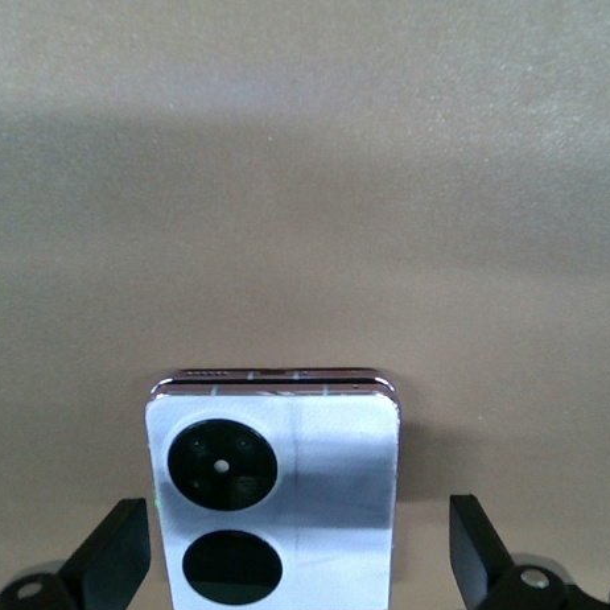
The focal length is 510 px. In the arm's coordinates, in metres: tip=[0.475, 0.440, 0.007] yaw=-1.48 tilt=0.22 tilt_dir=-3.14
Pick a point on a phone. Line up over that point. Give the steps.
Phone: pixel (275, 461)
Going straight down, the gripper lands at: (299, 504)
Error right in the picture: about -0.005 m
Error up in the picture: about 0.025 m
Picture right, in the arm's axes = (cos(yaw), sin(yaw)) = (cos(-1.48), sin(-1.48)) = (0.091, -0.996)
Picture up, in the arm's axes = (-sin(yaw), cos(yaw)) = (0.996, 0.091)
Move = error right * picture right + error up * picture up = -0.005 * (0.091, -0.996) + 0.025 * (0.996, 0.091) = (0.024, 0.007) m
Target = tip + move = (0.475, 0.440) + (0.024, 0.007) = (0.499, 0.447) m
Length of the move = sqrt(0.024^2 + 0.007^2) = 0.025 m
Lined up before the move (within 0.02 m)? 0.025 >= 0.02, so no
